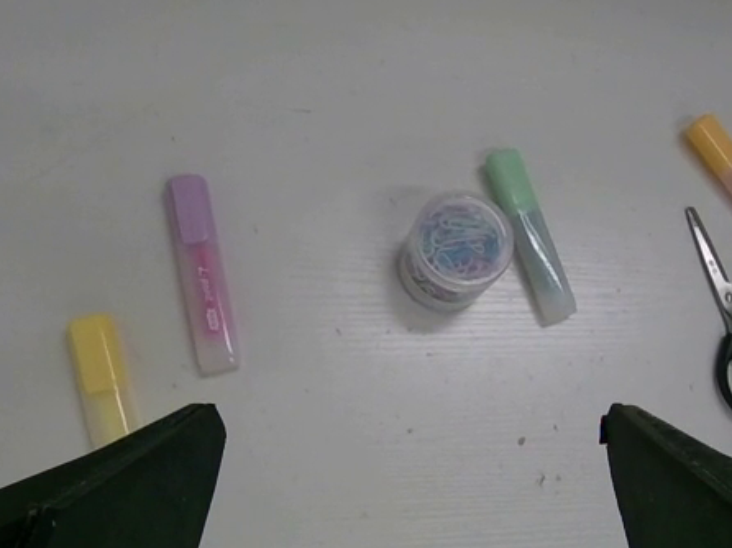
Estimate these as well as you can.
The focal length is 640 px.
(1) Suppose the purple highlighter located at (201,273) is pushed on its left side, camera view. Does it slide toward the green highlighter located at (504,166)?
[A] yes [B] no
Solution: [A]
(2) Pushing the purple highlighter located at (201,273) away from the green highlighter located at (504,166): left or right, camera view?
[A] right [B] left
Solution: [B]
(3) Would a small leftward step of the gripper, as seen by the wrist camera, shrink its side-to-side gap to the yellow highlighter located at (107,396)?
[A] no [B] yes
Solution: [B]
